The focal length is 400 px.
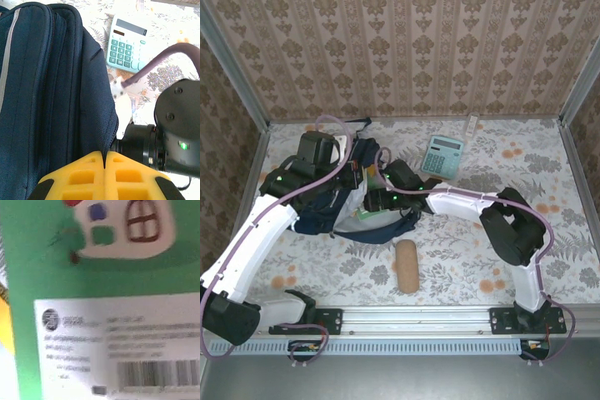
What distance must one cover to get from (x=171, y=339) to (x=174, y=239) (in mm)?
27

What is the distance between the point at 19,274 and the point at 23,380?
0.035m

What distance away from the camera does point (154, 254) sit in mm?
108

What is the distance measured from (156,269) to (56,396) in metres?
0.054

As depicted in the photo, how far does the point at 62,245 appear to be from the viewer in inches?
4.89

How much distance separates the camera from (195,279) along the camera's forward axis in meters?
0.104

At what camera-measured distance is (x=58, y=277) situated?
0.415 ft

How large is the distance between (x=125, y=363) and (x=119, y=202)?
0.151 ft

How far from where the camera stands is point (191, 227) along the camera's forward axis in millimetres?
102

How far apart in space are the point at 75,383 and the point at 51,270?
0.116 feet

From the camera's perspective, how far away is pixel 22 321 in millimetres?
137

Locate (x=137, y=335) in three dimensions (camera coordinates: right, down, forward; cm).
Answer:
(1.1, 1.0, 11.4)

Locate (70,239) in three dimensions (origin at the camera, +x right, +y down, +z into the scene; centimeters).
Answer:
(-0.9, -1.8, 12.2)

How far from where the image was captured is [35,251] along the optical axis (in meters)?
0.130

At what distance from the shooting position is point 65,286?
125 mm

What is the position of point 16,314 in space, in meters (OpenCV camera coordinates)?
(-0.027, 0.004, 0.139)

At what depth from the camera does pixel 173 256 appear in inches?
4.16
